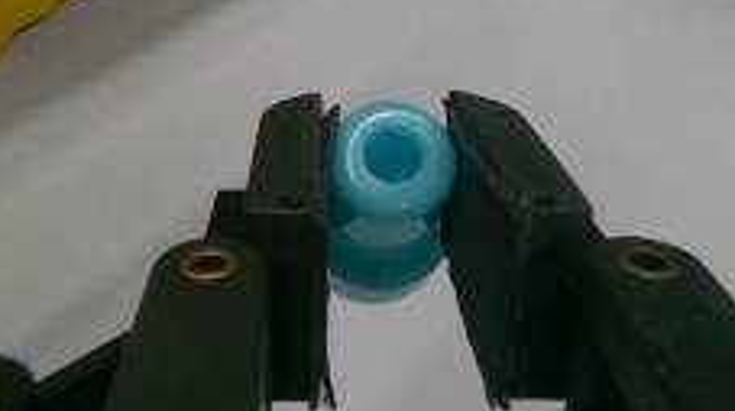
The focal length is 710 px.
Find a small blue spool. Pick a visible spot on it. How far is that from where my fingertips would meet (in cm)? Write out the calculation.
Where the fingertips would meet: pixel (371, 160), depth ≈ 11.4 cm
Small blue spool: pixel (393, 163), depth ≈ 9.8 cm
Ahead = object depth − fingertip depth = 9.8 − 11.4 = -1.6 cm
Right of the fingertips ≈ 0.2 cm
Down from the fingertips ≈ -0.1 cm
Distance = √(ahead² + right² + down²) = √((-1.6)² + 0.2² + (-0.1)²) = 1.6 cm
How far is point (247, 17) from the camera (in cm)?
31.3
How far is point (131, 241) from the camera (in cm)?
24.6
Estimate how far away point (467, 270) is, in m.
0.088
